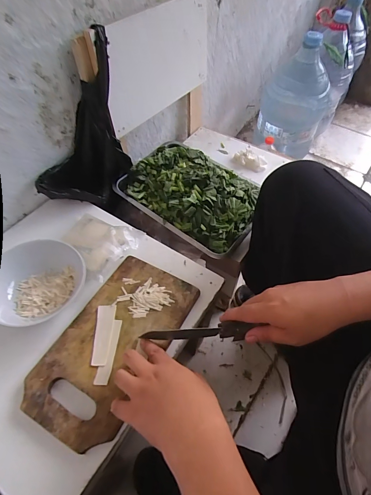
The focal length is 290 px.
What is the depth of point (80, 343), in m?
0.446
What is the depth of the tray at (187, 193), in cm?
71.2
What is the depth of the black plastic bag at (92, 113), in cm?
62.5
